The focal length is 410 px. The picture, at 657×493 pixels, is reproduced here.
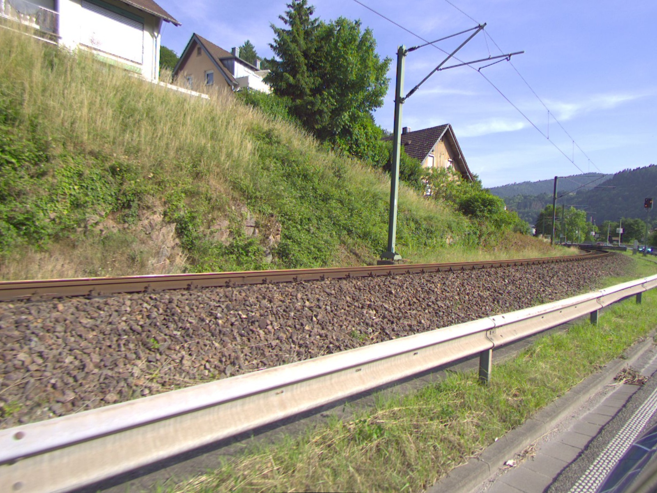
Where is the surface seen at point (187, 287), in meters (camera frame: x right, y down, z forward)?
(-1.81, 0.51, 5.20)

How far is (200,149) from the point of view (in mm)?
11894

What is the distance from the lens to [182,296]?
4.42 metres

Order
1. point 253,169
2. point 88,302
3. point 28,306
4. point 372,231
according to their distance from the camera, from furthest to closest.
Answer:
point 372,231 → point 253,169 → point 88,302 → point 28,306

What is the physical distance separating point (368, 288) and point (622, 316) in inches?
195

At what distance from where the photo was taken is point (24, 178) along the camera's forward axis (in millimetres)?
7972

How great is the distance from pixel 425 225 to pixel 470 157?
21102mm

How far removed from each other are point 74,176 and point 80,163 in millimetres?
317

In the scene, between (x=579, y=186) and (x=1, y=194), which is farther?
(x=579, y=186)

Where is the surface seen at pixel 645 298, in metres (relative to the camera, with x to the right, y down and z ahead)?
(7.49, 1.17, 9.84)

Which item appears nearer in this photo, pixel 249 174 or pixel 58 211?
pixel 58 211

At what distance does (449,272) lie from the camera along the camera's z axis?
8.57 meters

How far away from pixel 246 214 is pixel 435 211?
16.9 m

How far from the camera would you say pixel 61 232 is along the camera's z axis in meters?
8.17

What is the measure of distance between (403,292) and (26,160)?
300 inches

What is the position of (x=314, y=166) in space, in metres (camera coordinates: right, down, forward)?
(-0.63, -3.45, 18.19)

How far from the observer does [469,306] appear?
7182 millimetres

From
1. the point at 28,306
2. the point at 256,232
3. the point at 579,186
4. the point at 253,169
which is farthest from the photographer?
the point at 579,186

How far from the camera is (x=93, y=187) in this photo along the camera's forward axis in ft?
28.8

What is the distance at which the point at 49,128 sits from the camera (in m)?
8.36

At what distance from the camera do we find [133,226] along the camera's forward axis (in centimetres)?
955

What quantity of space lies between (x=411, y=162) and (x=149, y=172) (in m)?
23.7
